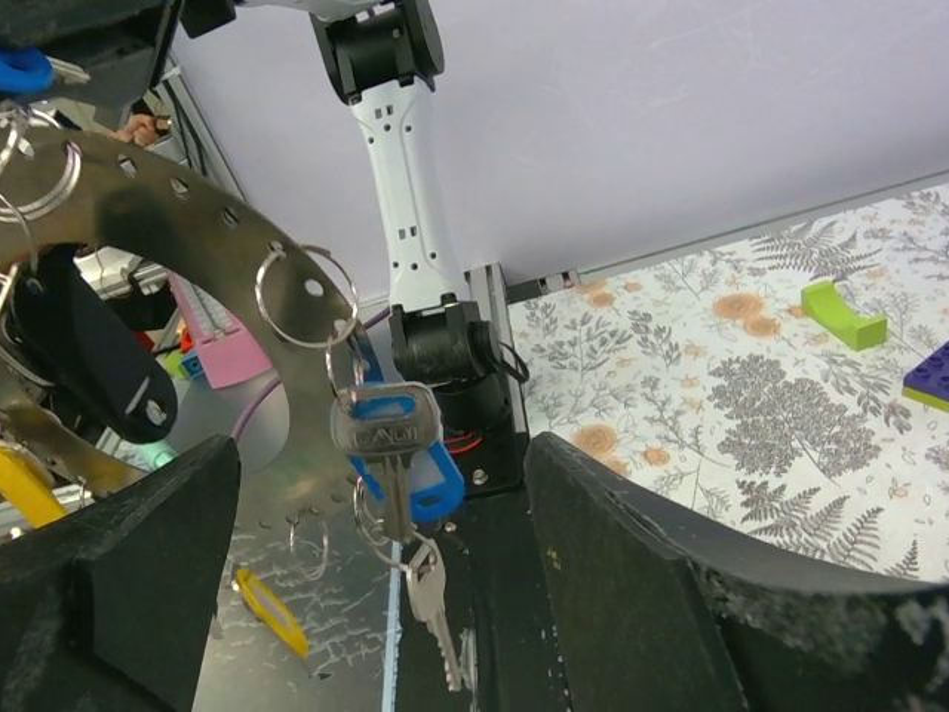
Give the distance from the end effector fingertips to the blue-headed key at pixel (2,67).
11.6 centimetres
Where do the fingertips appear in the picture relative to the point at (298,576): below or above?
above
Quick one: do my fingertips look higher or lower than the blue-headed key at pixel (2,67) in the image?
lower
